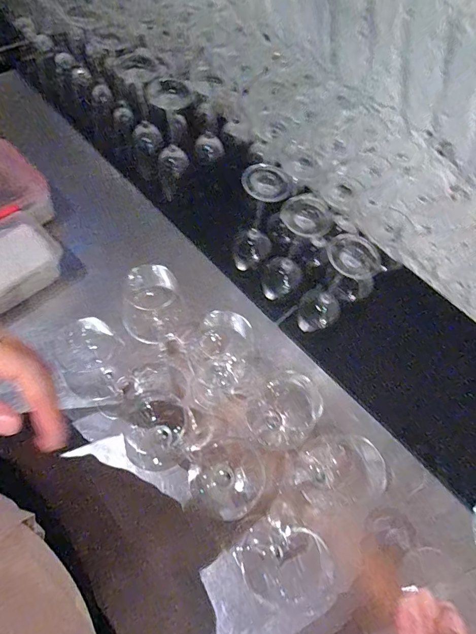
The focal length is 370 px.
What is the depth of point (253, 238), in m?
0.585
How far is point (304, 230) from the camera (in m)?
0.567
